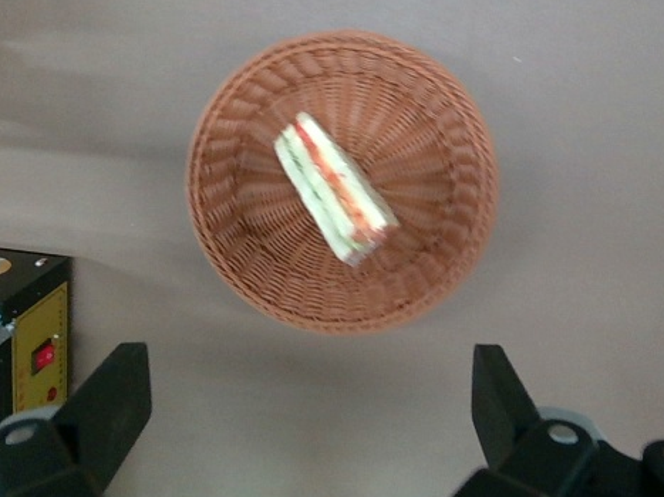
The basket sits 55.7 cm from the camera.
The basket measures 28.9 cm across.
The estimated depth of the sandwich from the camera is 47.7 cm.
